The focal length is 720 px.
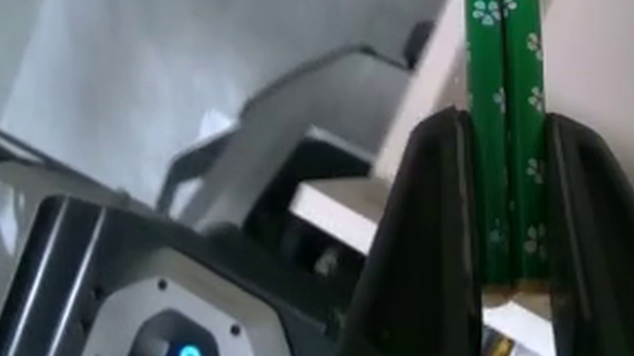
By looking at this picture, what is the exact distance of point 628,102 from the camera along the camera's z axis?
498mm

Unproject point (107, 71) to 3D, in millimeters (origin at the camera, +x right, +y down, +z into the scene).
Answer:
(-333, -174, 1251)

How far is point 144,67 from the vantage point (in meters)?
1.21

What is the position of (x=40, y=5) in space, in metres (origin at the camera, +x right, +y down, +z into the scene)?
(-0.437, -0.281, 1.258)

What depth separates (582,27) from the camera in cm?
50.7

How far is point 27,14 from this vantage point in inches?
49.34

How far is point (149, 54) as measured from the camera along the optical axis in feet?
3.93

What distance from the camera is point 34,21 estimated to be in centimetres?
126.8

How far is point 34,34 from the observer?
1.28 meters

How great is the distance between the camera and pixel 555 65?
518 millimetres

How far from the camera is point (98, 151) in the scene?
1300mm
